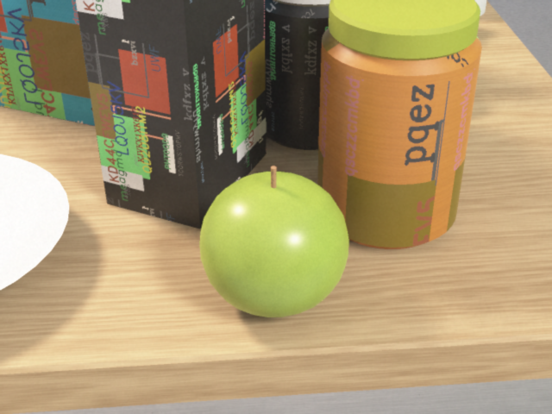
Let me check the distance from the jar at [397, 115] to the point at [454, 45]. (in centimeters) Leave out the unit.
=> 4.0
Tell me how far into the scene the jar at [397, 115] sits, measured from the camera. (in centimeters) Leave out the unit.
=> 37.2
I'd like the distance from the camera to the point at [279, 108]. (in centimeters) Leave out the unit.
=> 49.2
Can you tell if the point at [526, 119] is more than 100 cm away from the camera?
=> no
Pick the farther one: the point at [527, 113] or the point at [262, 339].
=> point at [527, 113]
I'm wondering how far the point at [186, 70] is from the point at [527, 113]. (in centimeters) Leave out the unit.
=> 27.1
